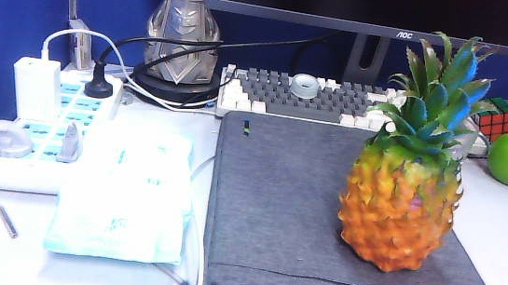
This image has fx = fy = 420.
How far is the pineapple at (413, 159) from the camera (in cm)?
38.3
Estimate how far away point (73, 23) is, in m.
0.740
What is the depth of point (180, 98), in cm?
67.9
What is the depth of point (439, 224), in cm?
38.0
